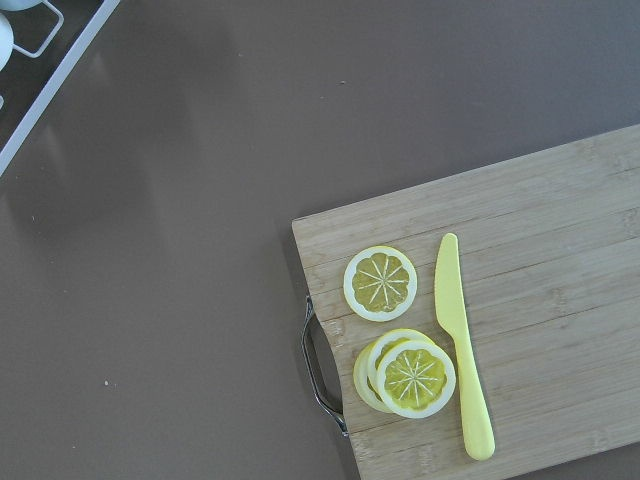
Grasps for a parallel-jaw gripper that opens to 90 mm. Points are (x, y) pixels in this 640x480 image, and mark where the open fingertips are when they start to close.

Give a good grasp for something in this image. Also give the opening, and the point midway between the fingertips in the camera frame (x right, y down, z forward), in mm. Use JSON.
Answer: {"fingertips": [[354, 407], [450, 342]], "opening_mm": 90, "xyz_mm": [63, 102, 359]}

